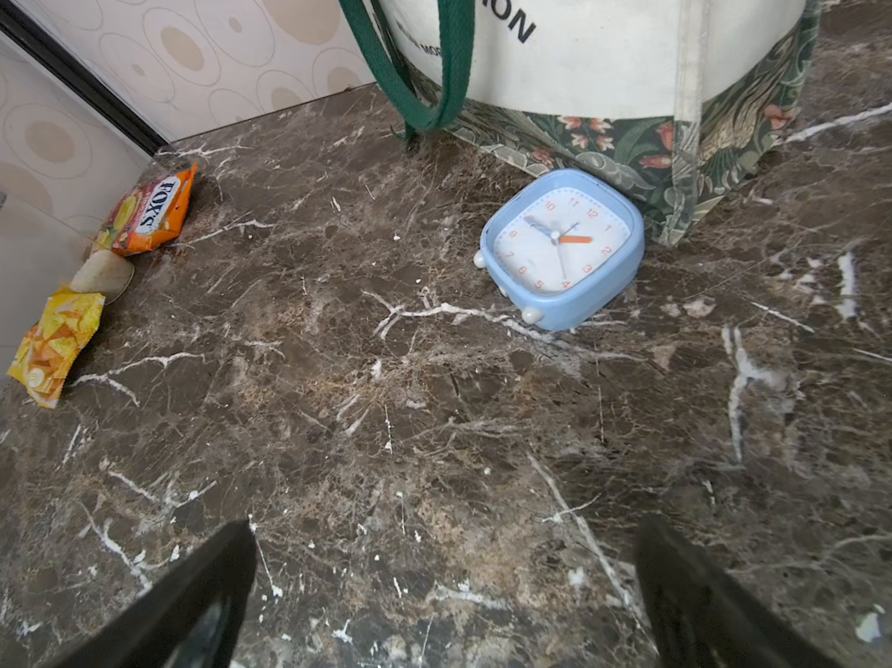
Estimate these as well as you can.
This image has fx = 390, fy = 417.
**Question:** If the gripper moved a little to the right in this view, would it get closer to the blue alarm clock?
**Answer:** yes

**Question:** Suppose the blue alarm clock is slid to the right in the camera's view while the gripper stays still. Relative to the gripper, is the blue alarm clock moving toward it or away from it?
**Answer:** away from it

